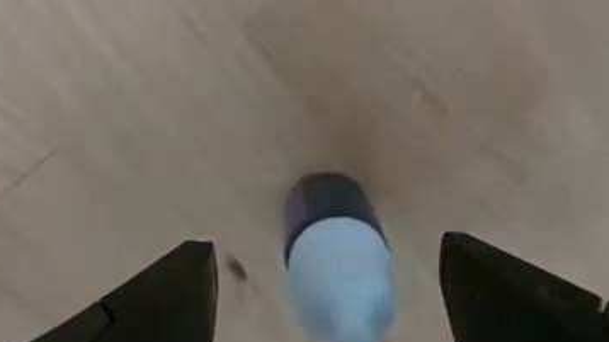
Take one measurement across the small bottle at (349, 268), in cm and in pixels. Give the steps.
True size ~ 1.8 cm
Endpoints: (289, 274), (391, 264)
Apparent size = sqrt((391 - 289)**2 + (274 - 264)**2) = 102 px
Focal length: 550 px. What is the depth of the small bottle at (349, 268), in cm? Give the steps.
Distance = focal length * true size / apparent size = 550 * 1.8 / 102 = 9.7 cm
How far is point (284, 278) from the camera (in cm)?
12.4
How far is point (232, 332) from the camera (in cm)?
12.8
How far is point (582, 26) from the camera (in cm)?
10.9
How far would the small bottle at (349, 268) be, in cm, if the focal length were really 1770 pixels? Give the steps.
Distance = focal length * true size / apparent size = 1770 * 1.8 / 102 = 31.2 cm
